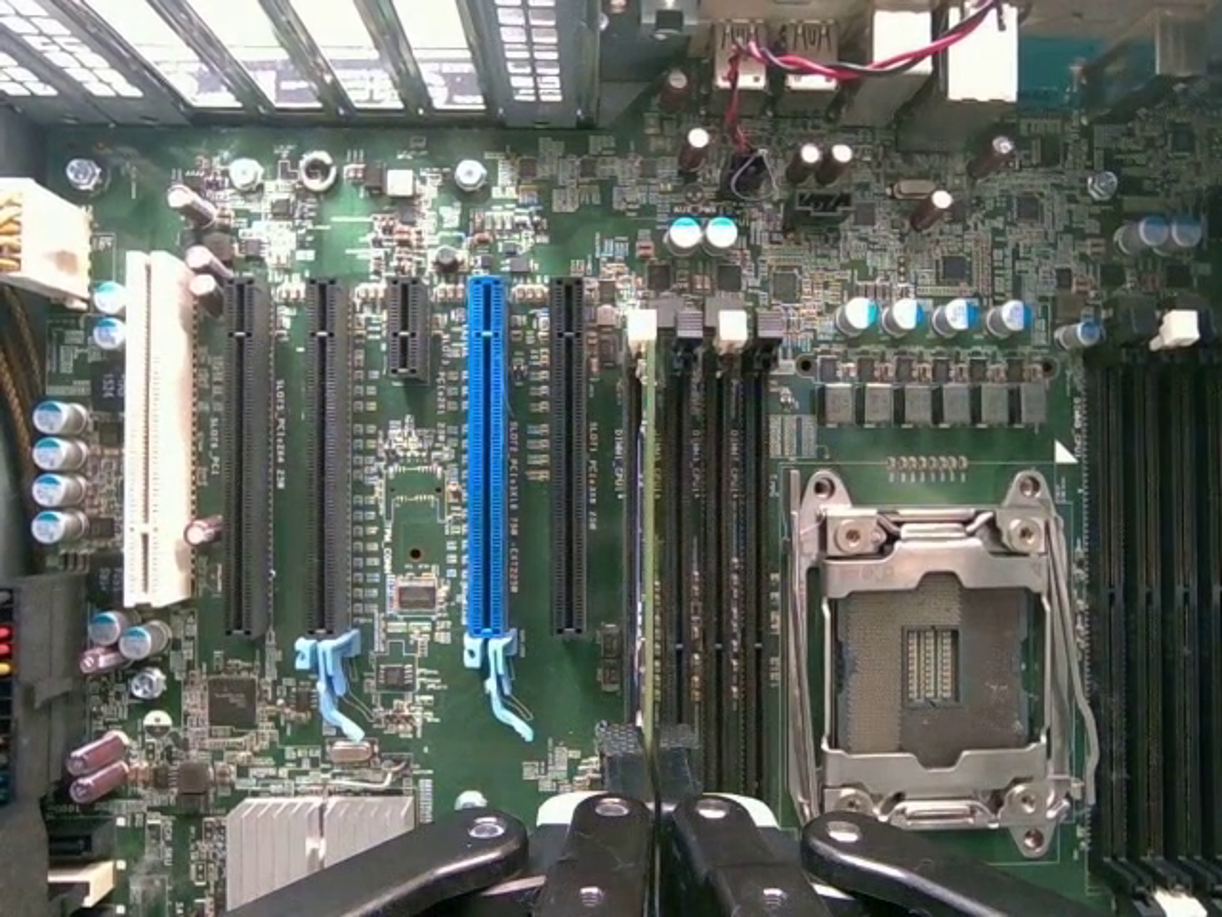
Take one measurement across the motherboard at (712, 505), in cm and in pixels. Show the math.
Actual size: about 27.4 cm
Opposite edges: (44, 510), (1091, 503)
Size in pixels = sqrt((1091 - 44)^2 + (510 - 503)^2) = 1047 px
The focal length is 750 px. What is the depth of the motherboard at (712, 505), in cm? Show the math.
Depth = focal length * actual size / size in pixels = 750 * 27.4 / 1047 = 19.6 cm
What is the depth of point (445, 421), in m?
0.20
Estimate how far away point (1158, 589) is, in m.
0.20
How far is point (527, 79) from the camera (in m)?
0.18
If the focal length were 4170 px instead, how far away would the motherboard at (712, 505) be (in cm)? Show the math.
Depth = focal length * actual size / size in pixels = 4170 * 27.4 / 1047 = 109.1 cm
